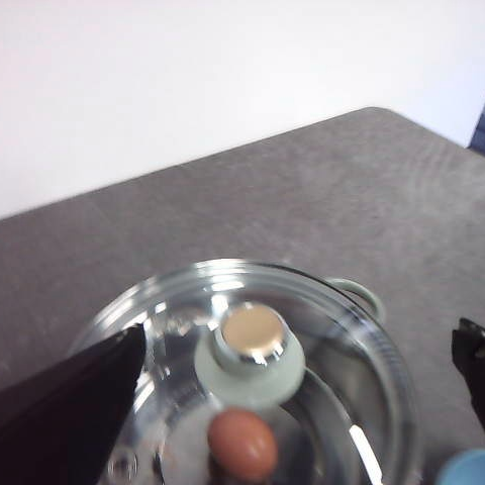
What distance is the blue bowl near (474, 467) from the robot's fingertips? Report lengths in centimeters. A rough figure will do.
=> 32 cm
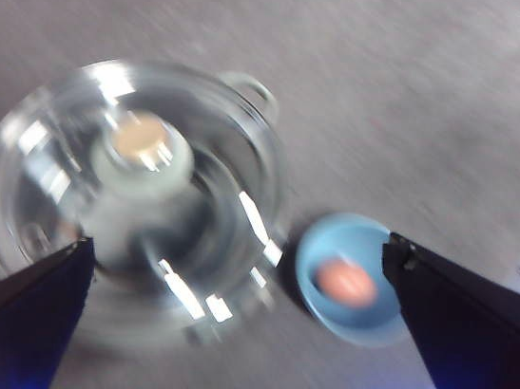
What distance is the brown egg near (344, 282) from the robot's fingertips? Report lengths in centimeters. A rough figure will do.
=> 31 cm
